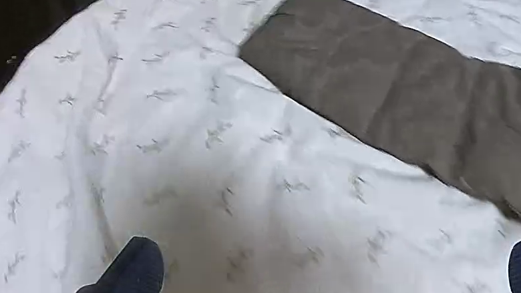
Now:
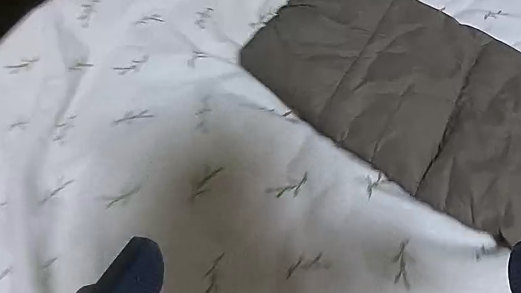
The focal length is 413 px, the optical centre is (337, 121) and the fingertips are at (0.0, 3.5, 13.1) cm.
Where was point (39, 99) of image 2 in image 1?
[83, 81]
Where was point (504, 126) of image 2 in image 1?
[431, 95]
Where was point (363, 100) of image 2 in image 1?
[327, 78]
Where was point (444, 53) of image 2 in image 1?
[387, 46]
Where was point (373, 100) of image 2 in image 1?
[334, 78]
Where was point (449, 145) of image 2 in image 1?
[389, 107]
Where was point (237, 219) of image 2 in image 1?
[239, 157]
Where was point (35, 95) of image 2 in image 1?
[78, 79]
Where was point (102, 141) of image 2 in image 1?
[136, 111]
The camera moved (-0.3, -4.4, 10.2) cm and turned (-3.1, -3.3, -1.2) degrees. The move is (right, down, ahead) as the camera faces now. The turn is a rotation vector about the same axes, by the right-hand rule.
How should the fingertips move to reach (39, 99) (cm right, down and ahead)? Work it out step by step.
In image 1: (83, 81)
Lens distortion: too large to triangulate
Estimated depth: about 23.7 cm
Right of the camera: about -21.2 cm
Down from the camera: about -1.6 cm
Offset = (right, down, depth) - fingertips = (-21.2, -1.6, 23.7) - (0.0, 3.5, 13.1) = (-21.2, -5.1, 10.6) cm
Between the fingers? no
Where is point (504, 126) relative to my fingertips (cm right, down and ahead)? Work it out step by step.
In image 1: (431, 95)
Lens distortion: small
Without the rotation = (431, 95) rotated by (3.1, 3.3, 1.2) degrees = (458, 74)
Disparity in y = 74 - 126 = -52 px
Pixels from centre = 74 - 121 = -47 px
Depth = (focal length * move down - pixels from centre * move ahead) / disparity = (413 * (-4.4) - (-47) * 10.2) / (-52) = (-1817.2 - (-479.4)) / (-52) = -1337.8 / (-52) = 25.7 cm
Right of the camera: about 11.1 cm
Down from the camera: about 0.3 cm
Offset = (right, down, depth) - fingertips = (11.1, 0.3, 25.7) - (0.0, 3.5, 13.1) = (11.1, -3.2, 12.6) cm
Between the fingers? no
